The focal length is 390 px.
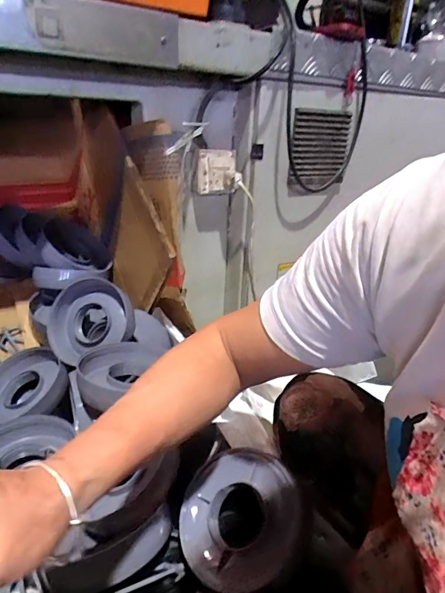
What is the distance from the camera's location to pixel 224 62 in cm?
65.1

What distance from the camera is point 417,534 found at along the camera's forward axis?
27.4 cm

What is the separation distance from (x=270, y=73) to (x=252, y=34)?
67mm

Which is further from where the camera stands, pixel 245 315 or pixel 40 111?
pixel 40 111

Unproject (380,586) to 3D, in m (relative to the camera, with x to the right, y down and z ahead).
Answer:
(0.154, 0.282, 0.378)

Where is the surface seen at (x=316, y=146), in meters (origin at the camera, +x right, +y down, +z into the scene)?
(0.205, -0.326, 0.844)

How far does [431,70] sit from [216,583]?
41.88 inches

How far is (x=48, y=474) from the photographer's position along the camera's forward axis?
247mm

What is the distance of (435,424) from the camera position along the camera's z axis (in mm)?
241

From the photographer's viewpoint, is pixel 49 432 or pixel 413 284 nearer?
pixel 413 284

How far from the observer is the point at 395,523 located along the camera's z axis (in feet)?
1.29

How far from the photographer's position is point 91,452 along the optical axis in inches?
10.65

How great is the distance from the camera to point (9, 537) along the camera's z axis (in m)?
0.21

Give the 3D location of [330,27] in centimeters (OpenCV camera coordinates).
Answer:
(20.4, -50.7, 73.1)

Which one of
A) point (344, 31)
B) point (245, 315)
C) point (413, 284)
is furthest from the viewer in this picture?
point (344, 31)

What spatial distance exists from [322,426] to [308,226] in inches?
22.10

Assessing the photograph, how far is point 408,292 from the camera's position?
9.33 inches

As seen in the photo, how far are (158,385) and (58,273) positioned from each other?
1.785 ft

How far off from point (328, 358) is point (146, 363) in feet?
1.32

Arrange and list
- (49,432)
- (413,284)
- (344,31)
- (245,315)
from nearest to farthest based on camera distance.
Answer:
(413,284), (245,315), (49,432), (344,31)

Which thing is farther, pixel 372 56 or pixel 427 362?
pixel 372 56

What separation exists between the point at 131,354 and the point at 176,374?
323 mm

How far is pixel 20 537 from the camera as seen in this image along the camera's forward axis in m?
0.21
